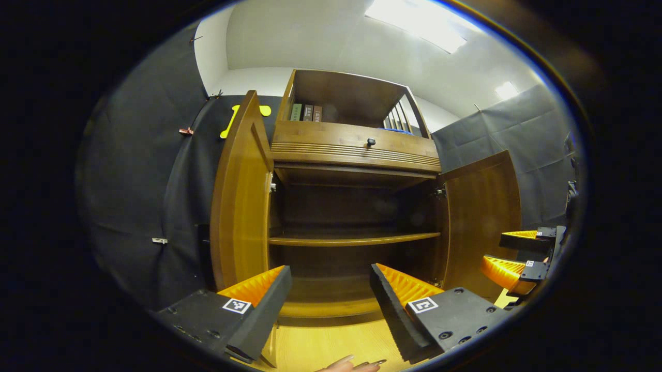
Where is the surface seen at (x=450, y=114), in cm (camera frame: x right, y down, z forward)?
(226.0, -157.1, 218.0)

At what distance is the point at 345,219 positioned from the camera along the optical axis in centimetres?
73.2

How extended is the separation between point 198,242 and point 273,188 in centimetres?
64.3

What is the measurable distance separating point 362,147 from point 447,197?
33.9 cm

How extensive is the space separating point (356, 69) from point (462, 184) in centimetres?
228.0

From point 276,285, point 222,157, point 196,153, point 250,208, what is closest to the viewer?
point 276,285

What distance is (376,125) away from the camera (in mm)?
990

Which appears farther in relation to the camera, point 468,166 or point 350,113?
point 350,113

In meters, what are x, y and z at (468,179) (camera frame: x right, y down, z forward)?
(0.411, -0.031, 0.359)

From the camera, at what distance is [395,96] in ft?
2.404

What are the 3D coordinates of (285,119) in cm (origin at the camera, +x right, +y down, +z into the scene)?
(-17.6, -31.9, 60.1)

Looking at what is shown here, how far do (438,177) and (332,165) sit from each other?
0.376 m

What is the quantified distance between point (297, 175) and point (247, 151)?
348 mm

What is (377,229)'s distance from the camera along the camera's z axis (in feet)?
2.421

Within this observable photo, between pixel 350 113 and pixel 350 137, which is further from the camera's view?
pixel 350 113

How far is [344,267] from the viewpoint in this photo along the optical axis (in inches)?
27.22

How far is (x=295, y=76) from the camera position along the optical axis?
63.1 cm

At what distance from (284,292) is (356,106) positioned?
102.0 cm

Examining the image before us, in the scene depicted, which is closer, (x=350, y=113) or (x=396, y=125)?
(x=396, y=125)

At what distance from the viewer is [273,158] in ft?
1.368

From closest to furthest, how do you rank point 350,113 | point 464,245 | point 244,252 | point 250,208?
1. point 244,252
2. point 250,208
3. point 464,245
4. point 350,113

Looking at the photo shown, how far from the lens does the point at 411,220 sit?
2.116 feet

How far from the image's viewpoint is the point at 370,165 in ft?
1.514
